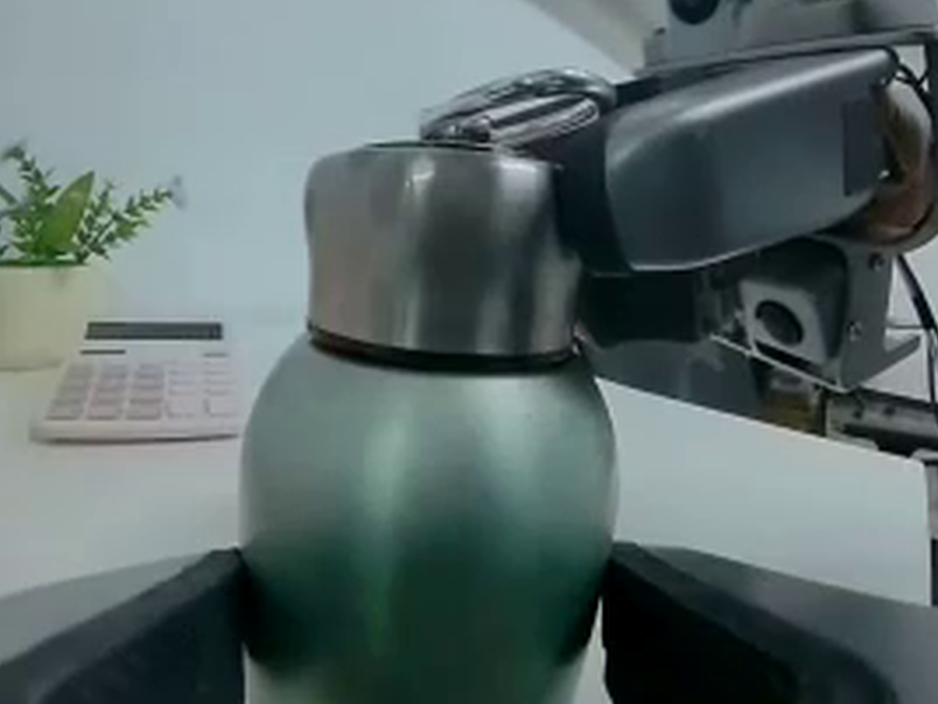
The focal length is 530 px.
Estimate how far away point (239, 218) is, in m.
0.582
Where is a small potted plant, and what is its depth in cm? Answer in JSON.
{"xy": [36, 278], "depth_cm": 35.0}
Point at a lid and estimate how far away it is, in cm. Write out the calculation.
Pixel: (439, 253)
Opposite edges: (442, 145), (442, 355)
Size in pixels = 355 − 145 = 210 px
Real size ≈ 2.8 cm
Distance = focal length × real size ÷ size in pixels = 530 × 2.8 ÷ 210 = 7.1 cm
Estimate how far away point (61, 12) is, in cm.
41.3
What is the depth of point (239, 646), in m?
0.077
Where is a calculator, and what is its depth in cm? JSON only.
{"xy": [145, 380], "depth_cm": 30.3}
